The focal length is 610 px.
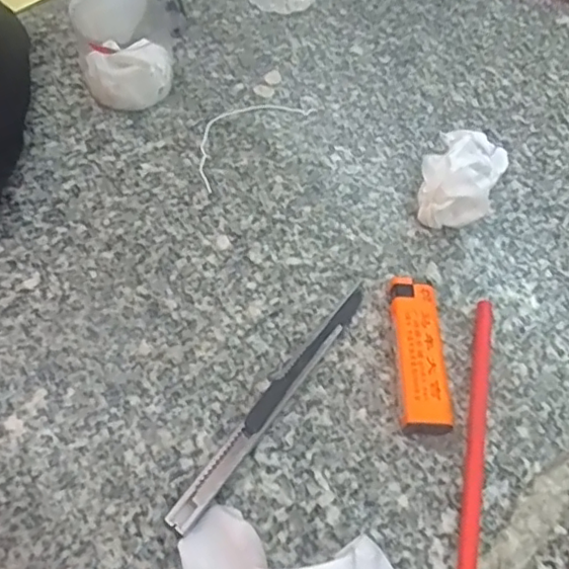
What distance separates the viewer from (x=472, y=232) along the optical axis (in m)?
0.35

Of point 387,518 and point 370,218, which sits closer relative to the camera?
point 387,518

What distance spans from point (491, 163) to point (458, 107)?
0.235ft

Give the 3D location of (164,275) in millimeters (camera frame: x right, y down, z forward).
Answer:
(-63, -5, 321)

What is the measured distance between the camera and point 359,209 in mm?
357

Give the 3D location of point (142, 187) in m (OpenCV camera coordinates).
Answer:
(-0.082, -0.056, 0.353)

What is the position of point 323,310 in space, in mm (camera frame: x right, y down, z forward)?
(20, 13, 317)

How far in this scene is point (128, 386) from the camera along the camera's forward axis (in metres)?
0.29

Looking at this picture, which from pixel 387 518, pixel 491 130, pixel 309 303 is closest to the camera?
pixel 387 518

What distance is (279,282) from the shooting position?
32.4 cm

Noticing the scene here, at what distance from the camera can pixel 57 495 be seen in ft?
0.84

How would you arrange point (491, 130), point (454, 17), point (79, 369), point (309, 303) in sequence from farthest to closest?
1. point (454, 17)
2. point (491, 130)
3. point (309, 303)
4. point (79, 369)

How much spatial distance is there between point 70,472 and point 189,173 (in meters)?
0.18

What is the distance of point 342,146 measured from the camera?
38.5 cm

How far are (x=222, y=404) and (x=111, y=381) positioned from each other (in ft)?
0.17

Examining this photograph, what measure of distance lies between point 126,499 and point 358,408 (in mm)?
112

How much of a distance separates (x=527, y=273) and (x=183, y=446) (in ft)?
0.68

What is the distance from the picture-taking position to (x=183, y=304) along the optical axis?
0.31m

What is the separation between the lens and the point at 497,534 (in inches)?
10.30

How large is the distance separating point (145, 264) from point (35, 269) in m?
0.06

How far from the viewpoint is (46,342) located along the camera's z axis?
0.29m

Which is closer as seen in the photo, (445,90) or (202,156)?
(202,156)
